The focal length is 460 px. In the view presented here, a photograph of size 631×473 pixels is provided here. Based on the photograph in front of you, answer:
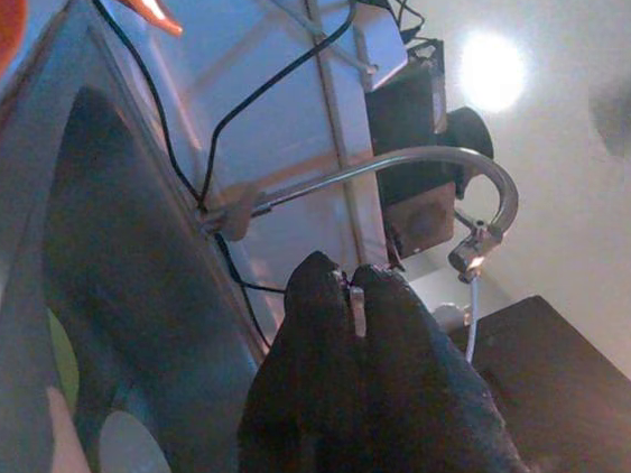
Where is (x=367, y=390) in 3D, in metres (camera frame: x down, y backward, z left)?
(0.023, -0.067, -0.008)

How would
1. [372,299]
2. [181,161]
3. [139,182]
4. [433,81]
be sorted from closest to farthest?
[372,299], [139,182], [181,161], [433,81]

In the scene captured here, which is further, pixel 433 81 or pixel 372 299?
pixel 433 81

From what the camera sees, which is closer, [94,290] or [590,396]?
[94,290]

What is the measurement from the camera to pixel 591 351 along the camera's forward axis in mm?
613

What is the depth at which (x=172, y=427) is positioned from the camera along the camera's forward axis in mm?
558

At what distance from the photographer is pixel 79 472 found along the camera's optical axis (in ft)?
0.394

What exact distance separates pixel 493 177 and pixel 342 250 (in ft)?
0.888

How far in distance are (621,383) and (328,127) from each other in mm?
490

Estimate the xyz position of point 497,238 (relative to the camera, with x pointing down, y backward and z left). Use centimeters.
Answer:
(0.2, -46.4, -18.5)

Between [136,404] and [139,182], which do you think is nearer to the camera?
[139,182]

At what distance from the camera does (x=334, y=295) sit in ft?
0.263

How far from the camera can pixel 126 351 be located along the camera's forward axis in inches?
21.00

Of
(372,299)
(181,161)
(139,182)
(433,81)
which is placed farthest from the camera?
(433,81)

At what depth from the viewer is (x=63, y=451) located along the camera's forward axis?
0.117 metres

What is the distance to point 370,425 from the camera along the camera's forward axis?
0.063m

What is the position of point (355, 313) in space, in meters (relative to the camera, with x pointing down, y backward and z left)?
(0.014, -0.080, -0.007)

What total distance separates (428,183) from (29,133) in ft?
2.019

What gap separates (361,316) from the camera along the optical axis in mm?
78

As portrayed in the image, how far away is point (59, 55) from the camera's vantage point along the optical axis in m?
0.255

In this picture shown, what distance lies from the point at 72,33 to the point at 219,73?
0.205 m

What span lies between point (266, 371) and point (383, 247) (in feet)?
2.033

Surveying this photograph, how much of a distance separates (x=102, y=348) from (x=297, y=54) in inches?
15.75
